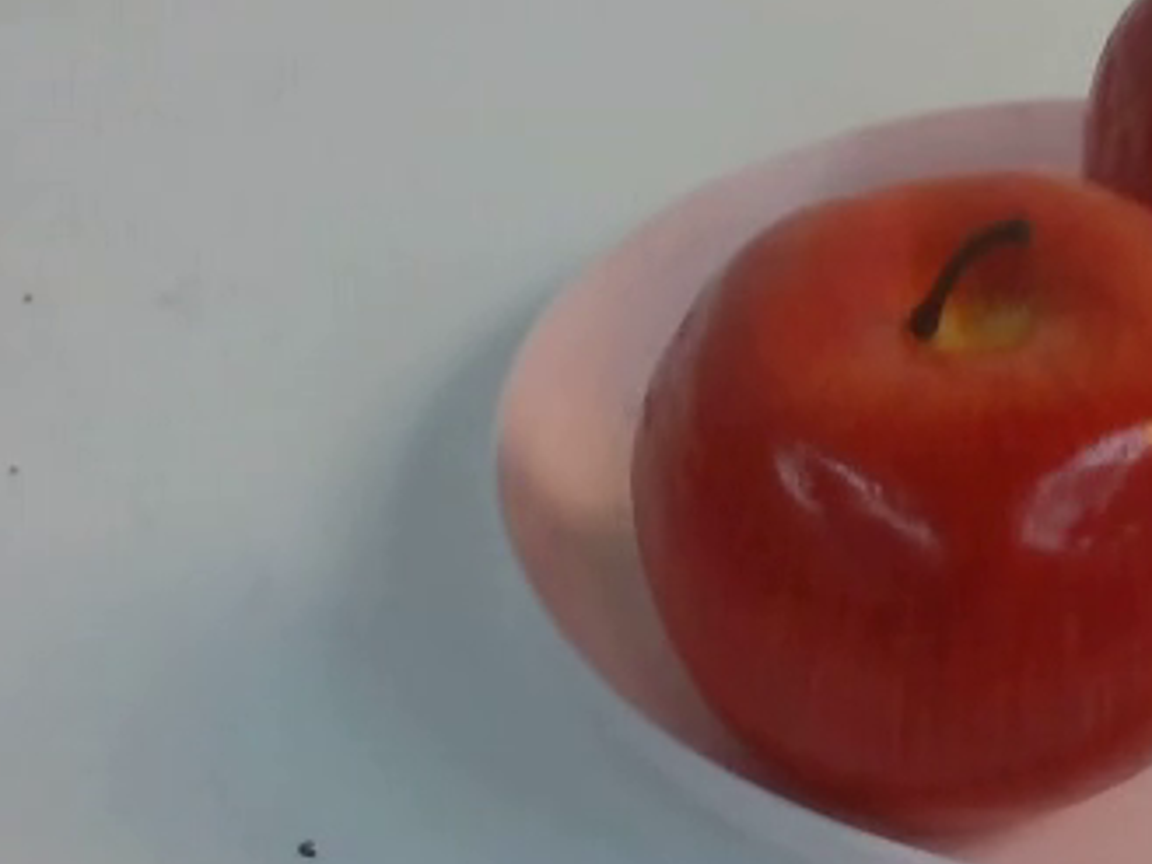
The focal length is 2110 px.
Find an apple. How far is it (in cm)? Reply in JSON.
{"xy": [964, 445], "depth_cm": 22.8}
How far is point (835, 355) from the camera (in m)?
0.237
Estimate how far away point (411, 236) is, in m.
0.411
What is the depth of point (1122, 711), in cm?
23.9
